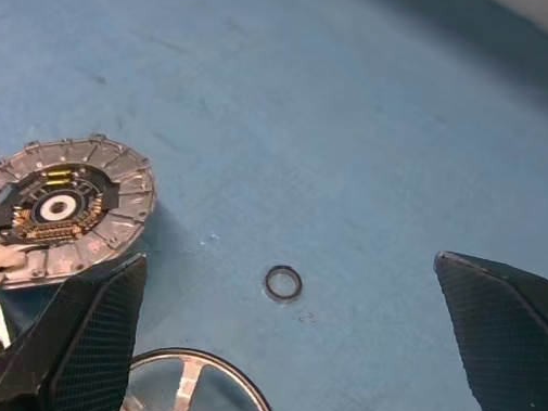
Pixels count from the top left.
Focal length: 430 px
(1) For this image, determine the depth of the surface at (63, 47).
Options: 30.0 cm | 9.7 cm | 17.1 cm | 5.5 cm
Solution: 30.0 cm
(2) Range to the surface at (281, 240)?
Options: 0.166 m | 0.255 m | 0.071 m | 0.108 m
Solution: 0.255 m
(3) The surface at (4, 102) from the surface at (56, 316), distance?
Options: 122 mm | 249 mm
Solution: 249 mm
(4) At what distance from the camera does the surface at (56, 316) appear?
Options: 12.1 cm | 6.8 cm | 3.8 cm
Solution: 6.8 cm
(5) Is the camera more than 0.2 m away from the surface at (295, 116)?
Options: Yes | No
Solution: Yes
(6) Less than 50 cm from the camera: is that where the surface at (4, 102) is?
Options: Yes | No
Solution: Yes
